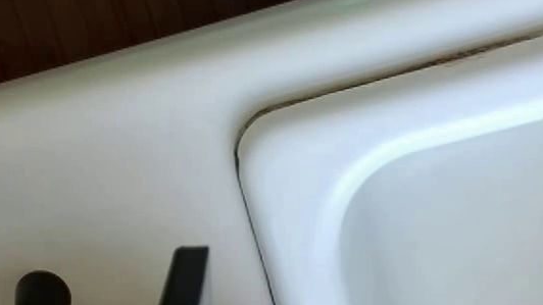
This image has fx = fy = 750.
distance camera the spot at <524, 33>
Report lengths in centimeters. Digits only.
40.7
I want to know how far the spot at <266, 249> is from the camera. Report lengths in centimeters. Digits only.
43.9
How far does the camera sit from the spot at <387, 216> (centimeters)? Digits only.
61.7
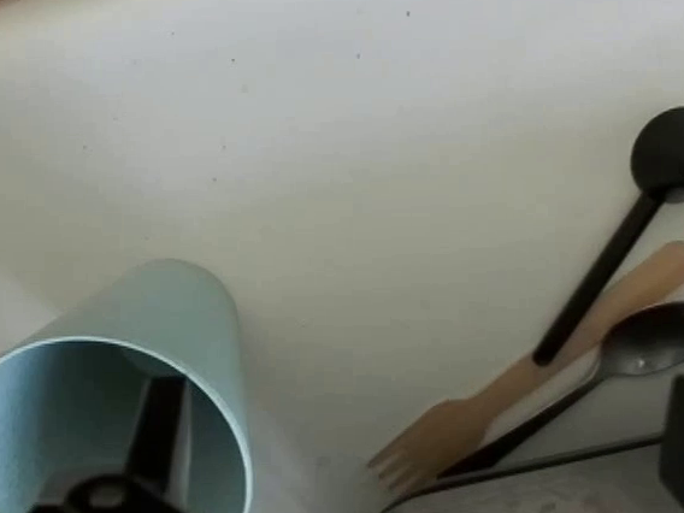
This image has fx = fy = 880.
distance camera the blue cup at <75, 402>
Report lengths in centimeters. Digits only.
30.8
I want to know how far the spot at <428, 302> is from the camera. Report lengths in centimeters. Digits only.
35.9
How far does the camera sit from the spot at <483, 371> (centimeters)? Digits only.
36.7
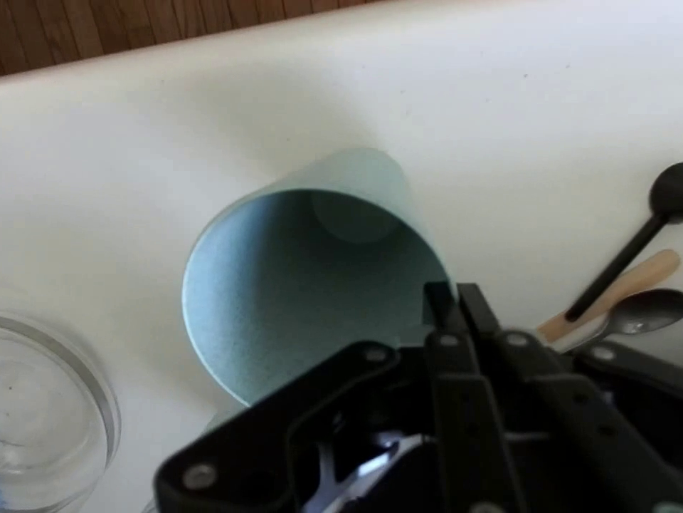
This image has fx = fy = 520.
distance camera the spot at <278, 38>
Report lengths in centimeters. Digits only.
27.7
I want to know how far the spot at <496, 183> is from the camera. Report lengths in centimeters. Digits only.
29.5
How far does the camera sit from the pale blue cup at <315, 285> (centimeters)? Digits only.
24.1
